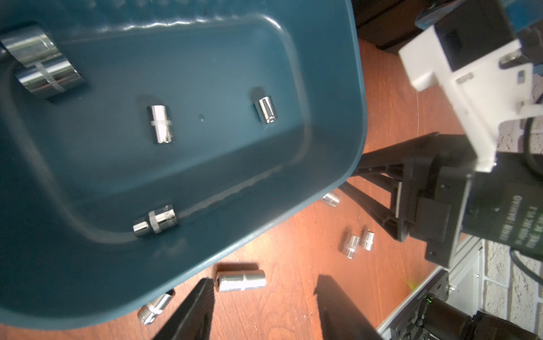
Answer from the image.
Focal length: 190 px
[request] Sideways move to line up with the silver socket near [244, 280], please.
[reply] Just about 0.02 m to the left.
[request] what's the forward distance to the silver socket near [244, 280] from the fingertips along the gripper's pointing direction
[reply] About 0.06 m along the axis.
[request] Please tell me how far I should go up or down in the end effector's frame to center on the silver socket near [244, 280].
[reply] It's 0.08 m down in the gripper's frame.
